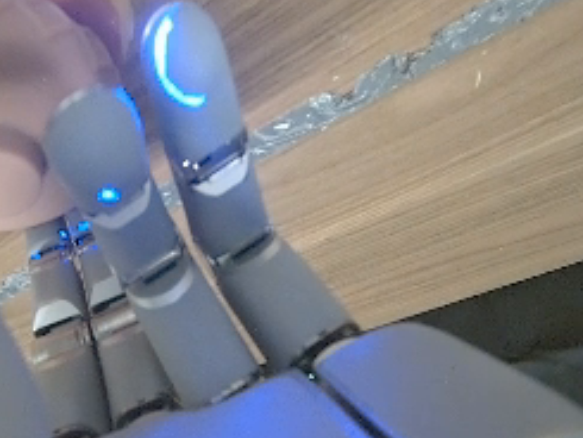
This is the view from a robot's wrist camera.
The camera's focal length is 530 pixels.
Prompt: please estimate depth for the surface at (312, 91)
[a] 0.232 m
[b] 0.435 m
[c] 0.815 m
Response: a

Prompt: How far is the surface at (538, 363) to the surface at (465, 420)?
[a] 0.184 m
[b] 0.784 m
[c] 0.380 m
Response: c

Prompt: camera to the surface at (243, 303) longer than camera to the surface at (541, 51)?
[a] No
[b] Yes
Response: a

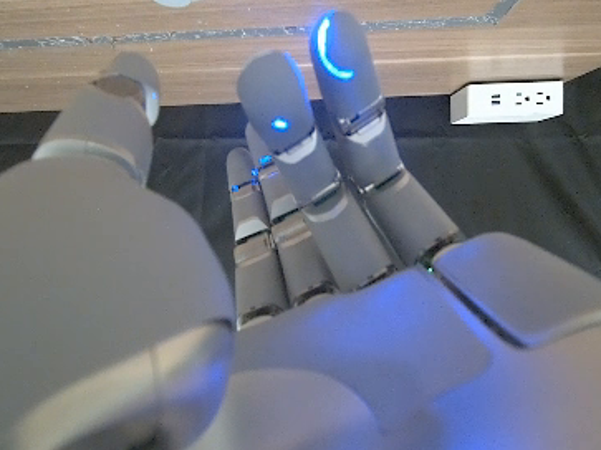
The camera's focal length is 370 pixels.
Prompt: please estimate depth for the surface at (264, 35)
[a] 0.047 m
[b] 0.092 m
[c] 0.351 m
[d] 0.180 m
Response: c

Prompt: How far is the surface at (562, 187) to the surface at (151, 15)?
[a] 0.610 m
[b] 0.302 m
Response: a

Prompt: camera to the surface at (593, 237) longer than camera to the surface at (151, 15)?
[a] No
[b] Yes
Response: b

